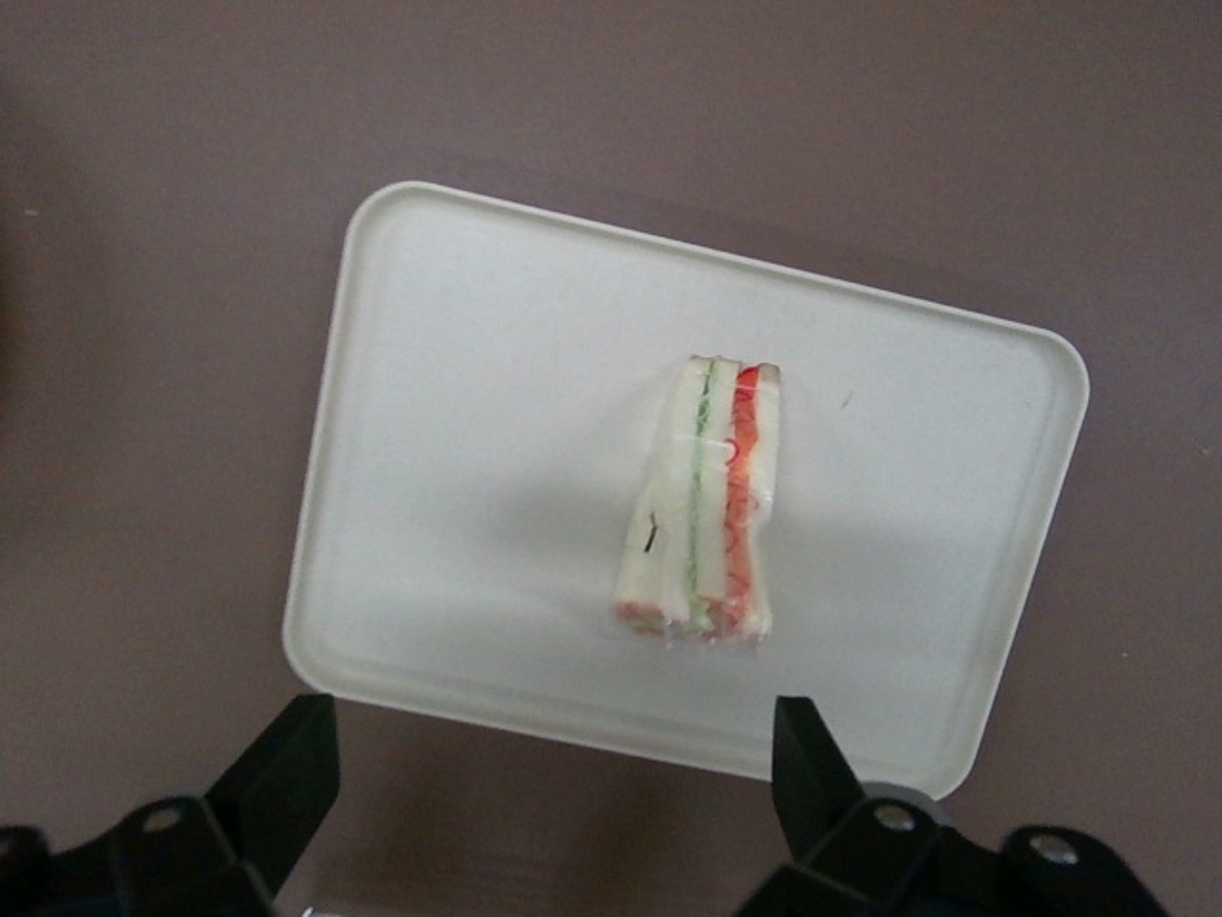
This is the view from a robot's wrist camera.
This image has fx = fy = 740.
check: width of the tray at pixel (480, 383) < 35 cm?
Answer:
yes
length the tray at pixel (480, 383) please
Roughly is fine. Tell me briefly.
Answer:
Estimated 38 cm.
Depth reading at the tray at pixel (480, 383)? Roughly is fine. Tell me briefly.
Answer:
37 cm or so.
